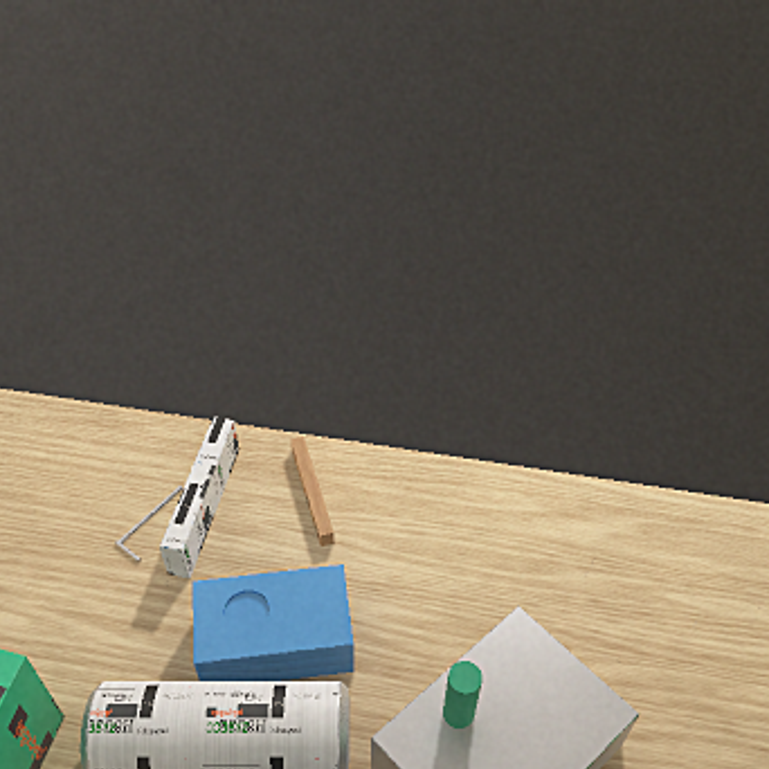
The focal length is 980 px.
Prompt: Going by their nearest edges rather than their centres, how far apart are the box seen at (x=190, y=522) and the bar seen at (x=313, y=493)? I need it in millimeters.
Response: About 35 mm

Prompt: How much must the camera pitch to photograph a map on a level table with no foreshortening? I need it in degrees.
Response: About 41 deg

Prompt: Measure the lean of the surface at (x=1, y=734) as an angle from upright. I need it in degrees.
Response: About 0 deg

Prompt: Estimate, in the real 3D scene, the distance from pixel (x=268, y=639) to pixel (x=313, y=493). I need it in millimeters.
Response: About 116 mm

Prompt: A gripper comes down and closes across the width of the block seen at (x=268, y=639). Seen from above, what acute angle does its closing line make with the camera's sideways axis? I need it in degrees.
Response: About 81 deg

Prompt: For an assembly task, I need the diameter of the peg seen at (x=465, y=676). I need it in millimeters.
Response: About 16 mm

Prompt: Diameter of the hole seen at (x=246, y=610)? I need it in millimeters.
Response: About 25 mm

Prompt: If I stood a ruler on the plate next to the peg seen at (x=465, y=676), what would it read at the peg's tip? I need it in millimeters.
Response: About 44 mm

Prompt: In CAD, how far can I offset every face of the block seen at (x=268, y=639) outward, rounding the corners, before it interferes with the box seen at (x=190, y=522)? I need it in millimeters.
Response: About 23 mm

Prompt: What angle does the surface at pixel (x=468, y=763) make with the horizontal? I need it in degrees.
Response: About 0 deg

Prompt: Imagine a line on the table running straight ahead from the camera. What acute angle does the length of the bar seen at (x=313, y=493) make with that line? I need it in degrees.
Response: About 17 deg

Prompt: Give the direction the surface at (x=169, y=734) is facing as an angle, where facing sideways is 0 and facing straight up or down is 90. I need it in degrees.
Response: About 69 deg

